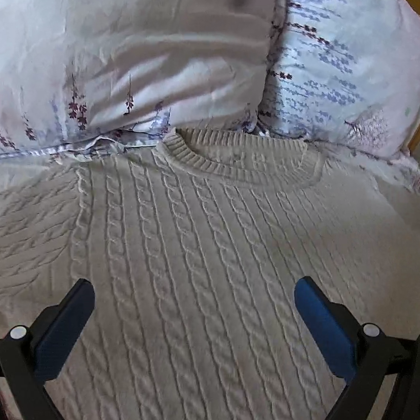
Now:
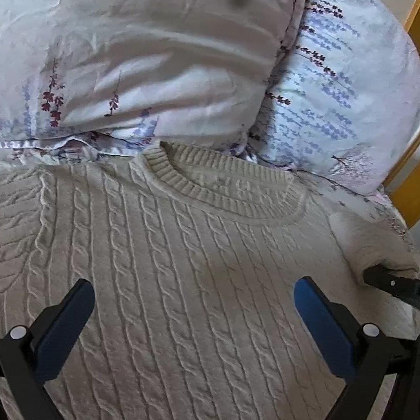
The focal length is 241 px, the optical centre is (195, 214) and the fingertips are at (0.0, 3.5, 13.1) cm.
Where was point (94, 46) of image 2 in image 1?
[103, 59]
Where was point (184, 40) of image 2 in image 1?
[178, 40]
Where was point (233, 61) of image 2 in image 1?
[226, 49]
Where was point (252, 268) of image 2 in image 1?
[267, 228]
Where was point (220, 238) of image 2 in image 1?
[237, 204]
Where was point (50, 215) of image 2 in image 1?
[88, 200]
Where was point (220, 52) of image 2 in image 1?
[213, 43]
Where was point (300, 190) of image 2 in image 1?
[315, 157]
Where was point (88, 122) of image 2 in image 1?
[111, 122]
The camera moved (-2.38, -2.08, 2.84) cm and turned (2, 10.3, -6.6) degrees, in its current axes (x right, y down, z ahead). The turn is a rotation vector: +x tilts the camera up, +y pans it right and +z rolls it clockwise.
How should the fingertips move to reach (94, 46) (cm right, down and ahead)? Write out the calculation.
Match in image 1: (103, 59)
Lens distortion: too large to triangulate
Estimated depth ≈ 14.6 cm
Right of the camera ≈ -8.1 cm
Down from the camera ≈ -13.4 cm
Offset = (right, down, depth) − fingertips = (-8.1, -13.4, 14.6) − (0.0, 3.5, 13.1) = (-8.1, -16.9, 1.5) cm
Between the fingers? no
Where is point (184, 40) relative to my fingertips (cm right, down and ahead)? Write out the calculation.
Match in image 1: (178, 40)
Lens distortion: too large to triangulate
Estimated depth ≈ 17.4 cm
Right of the camera ≈ -1.0 cm
Down from the camera ≈ -15.4 cm
Offset = (right, down, depth) − fingertips = (-1.0, -15.4, 17.4) − (0.0, 3.5, 13.1) = (-1.0, -18.9, 4.3) cm
Between the fingers? no
